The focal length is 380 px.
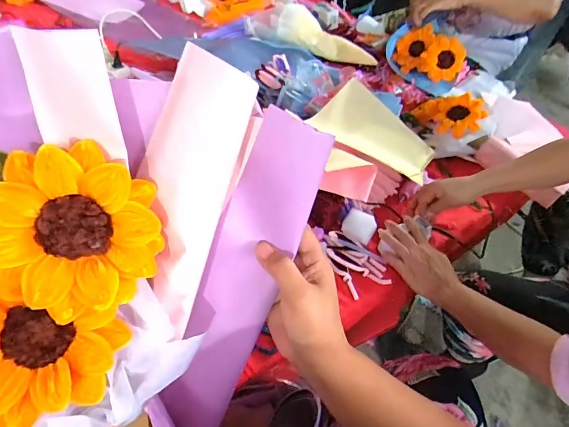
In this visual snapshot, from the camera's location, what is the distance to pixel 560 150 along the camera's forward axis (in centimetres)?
70.6

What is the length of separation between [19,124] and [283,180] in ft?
0.636

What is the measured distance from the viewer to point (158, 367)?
303mm

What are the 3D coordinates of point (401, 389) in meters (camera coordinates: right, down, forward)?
(0.109, 0.164, 0.356)

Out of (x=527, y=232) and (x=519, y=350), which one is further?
(x=527, y=232)

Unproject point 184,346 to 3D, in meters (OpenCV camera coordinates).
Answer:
(-0.081, 0.107, 0.310)

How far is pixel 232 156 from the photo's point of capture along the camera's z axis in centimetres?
29.0

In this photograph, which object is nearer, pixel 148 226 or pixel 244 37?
pixel 148 226

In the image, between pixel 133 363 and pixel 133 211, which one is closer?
pixel 133 211

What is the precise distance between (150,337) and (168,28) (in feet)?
4.045

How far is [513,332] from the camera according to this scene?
1.755ft

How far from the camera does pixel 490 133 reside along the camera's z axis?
2.819ft

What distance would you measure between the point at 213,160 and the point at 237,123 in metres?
0.033

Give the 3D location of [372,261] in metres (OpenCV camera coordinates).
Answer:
(0.156, 0.085, 0.677)

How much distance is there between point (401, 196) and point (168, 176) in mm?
607

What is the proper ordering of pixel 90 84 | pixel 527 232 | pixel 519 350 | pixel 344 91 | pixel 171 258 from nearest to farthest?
pixel 90 84, pixel 171 258, pixel 519 350, pixel 344 91, pixel 527 232

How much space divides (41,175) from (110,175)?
3.9cm

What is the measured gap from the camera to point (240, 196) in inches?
12.82

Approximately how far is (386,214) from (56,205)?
620 millimetres

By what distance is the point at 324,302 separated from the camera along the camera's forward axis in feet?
1.045

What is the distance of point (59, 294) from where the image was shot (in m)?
0.244

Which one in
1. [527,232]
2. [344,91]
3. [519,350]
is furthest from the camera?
[527,232]

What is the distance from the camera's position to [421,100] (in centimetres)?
103.5
